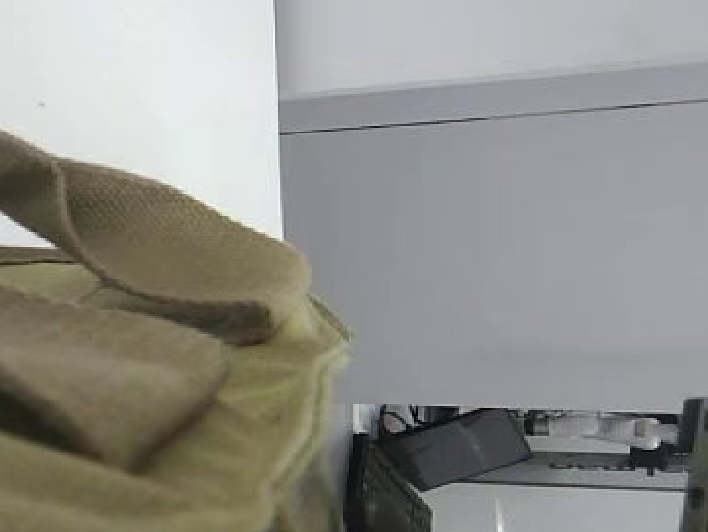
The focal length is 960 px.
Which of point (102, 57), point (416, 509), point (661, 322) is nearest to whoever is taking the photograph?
point (102, 57)

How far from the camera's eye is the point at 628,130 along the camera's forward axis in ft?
3.347

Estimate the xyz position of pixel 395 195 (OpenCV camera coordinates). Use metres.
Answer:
(0.047, -0.080, 1.106)

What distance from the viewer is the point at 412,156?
1.098m

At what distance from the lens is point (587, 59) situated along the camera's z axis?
2.233ft

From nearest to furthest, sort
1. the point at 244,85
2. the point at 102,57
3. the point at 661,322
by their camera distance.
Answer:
1. the point at 102,57
2. the point at 244,85
3. the point at 661,322

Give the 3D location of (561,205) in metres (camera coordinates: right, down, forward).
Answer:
(0.222, -0.064, 1.049)

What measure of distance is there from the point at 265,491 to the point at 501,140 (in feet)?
3.267

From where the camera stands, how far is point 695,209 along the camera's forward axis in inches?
39.62

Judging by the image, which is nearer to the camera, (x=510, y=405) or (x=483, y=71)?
(x=483, y=71)

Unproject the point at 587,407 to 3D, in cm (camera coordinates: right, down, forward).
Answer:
(25.4, 15.4, 106.1)

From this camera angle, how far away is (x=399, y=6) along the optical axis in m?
0.708

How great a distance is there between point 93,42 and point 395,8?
302 millimetres

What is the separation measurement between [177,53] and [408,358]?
0.636m

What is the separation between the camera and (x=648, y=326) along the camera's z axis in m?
1.031

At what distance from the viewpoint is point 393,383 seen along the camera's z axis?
3.702 feet

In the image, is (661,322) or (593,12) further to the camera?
(661,322)

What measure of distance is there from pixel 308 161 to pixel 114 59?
65.5 cm

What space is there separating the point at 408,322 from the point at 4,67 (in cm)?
76.1

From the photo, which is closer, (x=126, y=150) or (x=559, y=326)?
(x=126, y=150)

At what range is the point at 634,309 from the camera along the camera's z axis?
1035mm

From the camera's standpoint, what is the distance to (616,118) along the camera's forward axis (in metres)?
1.024

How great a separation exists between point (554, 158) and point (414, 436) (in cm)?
46.5
